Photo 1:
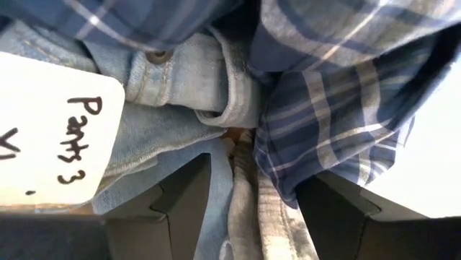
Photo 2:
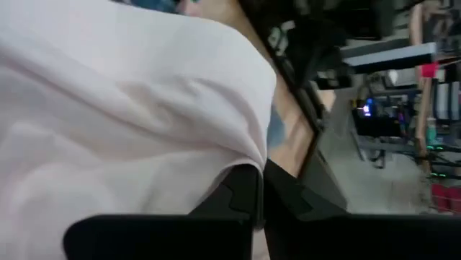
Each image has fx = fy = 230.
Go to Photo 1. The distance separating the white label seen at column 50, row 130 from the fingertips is 7.8 cm.
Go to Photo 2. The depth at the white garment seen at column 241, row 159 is 9.8 cm.
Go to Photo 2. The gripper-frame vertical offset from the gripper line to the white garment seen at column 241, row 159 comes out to 1.0 cm up.
